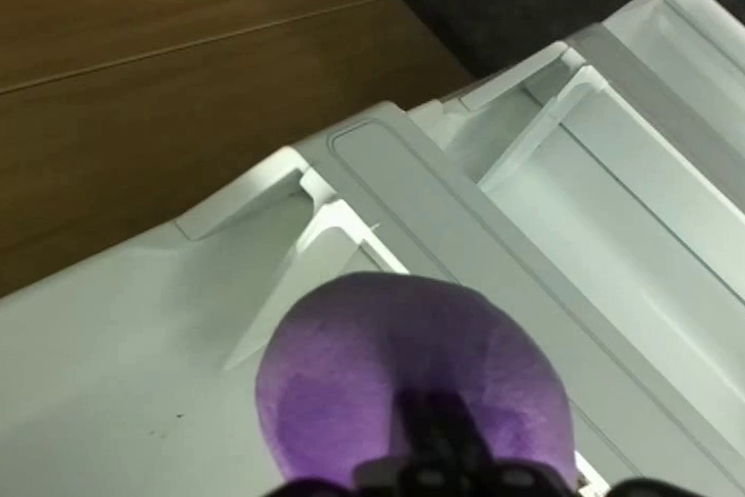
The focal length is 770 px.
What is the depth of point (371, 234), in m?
0.33
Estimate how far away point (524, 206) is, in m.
0.70
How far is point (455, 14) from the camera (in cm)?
127.6
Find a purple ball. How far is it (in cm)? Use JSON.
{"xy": [388, 333], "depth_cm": 17.4}
